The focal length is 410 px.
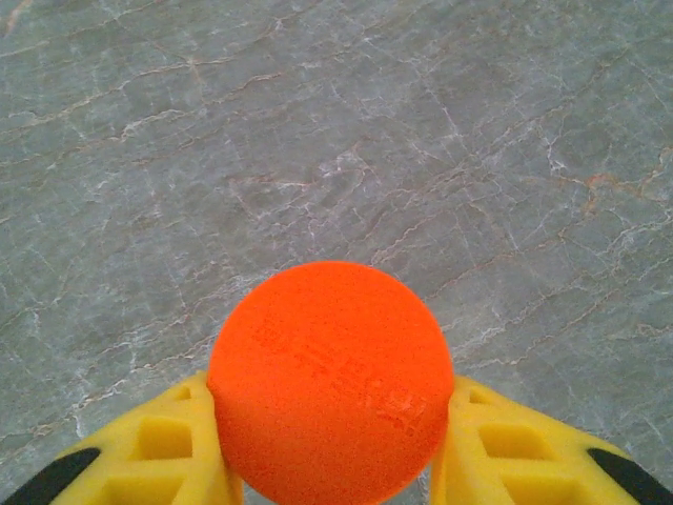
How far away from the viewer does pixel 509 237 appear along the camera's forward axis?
222 mm

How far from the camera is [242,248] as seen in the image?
8.99 inches

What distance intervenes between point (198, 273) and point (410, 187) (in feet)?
0.42

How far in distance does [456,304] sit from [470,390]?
0.422ft

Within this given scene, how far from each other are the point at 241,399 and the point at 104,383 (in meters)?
0.16

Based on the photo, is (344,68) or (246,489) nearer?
(246,489)

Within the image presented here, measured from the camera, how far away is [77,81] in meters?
0.28

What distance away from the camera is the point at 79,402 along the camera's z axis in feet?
0.66

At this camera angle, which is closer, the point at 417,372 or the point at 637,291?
the point at 417,372

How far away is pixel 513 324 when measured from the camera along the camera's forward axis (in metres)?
0.20

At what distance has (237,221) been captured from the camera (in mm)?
235

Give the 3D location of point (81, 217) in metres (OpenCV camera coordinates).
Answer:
(-0.154, -0.019, 0.242)

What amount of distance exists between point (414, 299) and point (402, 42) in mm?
242

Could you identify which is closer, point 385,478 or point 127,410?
point 385,478

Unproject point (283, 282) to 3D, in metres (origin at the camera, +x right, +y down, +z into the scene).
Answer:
(-0.013, 0.008, 0.093)

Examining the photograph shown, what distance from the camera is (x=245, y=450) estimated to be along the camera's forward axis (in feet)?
0.27

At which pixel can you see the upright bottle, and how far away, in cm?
(331, 379), 8.5 cm

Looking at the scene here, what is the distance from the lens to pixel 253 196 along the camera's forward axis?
24.0 centimetres
